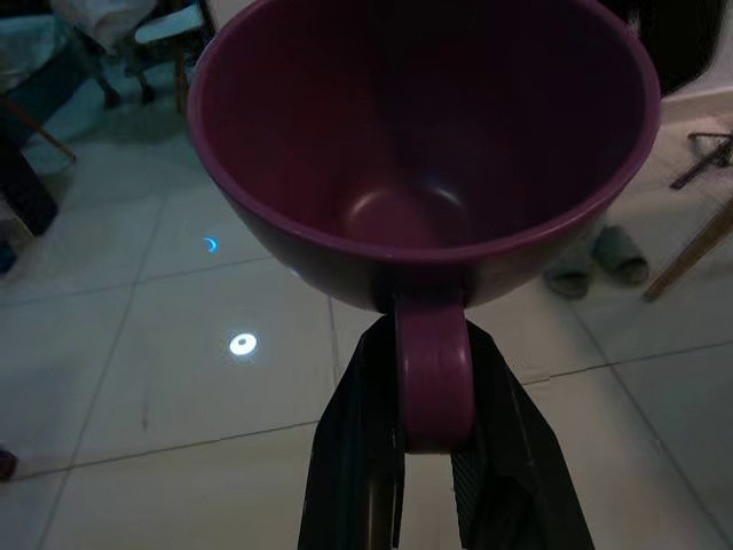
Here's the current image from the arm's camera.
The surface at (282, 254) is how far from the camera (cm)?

8

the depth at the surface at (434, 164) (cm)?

15

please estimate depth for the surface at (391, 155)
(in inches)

6

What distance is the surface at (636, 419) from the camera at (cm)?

83

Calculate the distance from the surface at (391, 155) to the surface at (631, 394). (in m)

0.90

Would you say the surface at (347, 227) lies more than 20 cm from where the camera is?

No.

